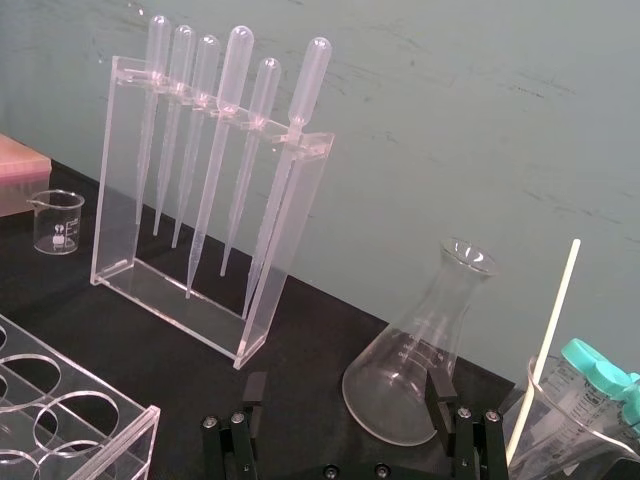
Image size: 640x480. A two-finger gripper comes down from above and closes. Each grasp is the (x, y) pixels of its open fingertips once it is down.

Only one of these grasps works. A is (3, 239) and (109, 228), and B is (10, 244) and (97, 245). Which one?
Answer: A

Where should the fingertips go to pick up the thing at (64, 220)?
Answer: [[13, 226], [95, 229]]

